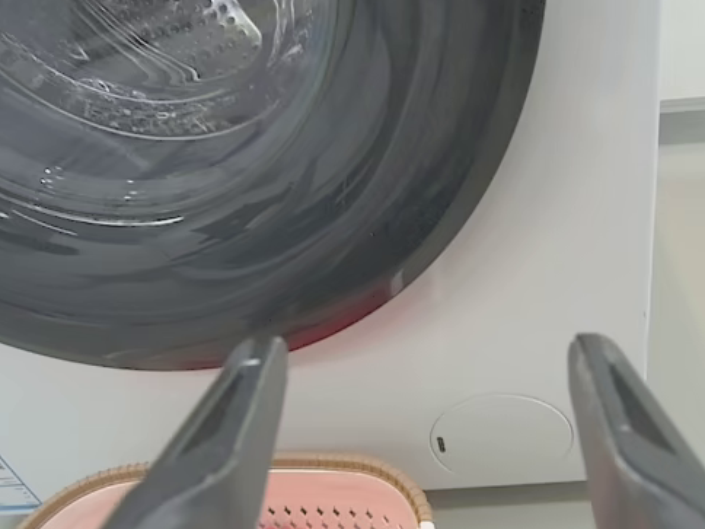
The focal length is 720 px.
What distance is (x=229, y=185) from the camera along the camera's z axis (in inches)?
17.87

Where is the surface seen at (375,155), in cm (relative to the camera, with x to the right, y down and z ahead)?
(1.4, -6.1, 41.4)

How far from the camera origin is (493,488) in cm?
62.7

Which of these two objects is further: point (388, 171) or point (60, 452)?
point (60, 452)

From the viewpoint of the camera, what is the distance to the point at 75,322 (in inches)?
19.35

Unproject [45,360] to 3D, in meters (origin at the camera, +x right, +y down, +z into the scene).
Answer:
(-0.224, 0.072, 0.559)

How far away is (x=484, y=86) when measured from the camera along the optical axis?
377mm

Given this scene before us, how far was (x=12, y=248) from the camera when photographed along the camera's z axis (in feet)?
1.579

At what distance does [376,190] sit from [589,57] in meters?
0.137

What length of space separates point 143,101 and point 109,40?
3.7 centimetres

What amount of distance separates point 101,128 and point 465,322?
26.2cm

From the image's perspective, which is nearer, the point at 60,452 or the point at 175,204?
the point at 175,204

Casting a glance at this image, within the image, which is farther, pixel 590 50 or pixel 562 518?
pixel 562 518

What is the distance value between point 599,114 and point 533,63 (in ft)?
0.197

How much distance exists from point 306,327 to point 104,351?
0.138m

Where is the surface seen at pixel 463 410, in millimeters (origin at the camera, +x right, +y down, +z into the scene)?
(86, 113, 545)

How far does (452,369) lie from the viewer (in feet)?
1.716

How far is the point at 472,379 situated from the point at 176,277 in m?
0.220

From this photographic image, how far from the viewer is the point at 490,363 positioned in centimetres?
51.6

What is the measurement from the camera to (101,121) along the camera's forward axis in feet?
1.558

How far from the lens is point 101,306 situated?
19.04 inches
